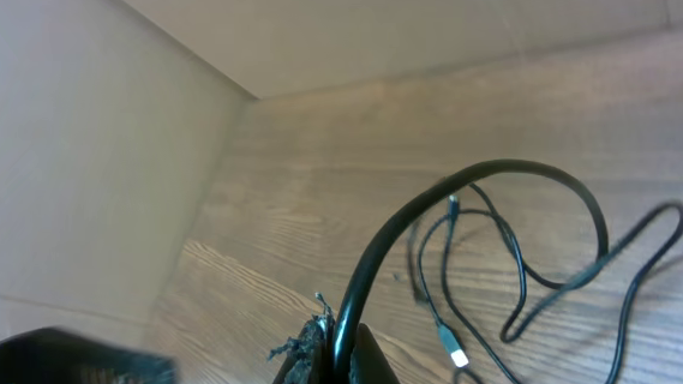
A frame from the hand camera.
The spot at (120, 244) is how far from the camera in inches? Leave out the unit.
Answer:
35.1
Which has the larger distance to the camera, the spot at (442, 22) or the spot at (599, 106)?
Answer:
spot at (442, 22)
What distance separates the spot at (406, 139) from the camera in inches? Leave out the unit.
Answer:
22.3
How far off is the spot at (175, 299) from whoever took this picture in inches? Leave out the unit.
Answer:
34.5
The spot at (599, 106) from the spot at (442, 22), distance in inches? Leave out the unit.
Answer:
8.3
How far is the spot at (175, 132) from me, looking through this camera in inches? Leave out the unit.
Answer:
37.5
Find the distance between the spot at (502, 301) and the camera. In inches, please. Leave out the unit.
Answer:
15.0
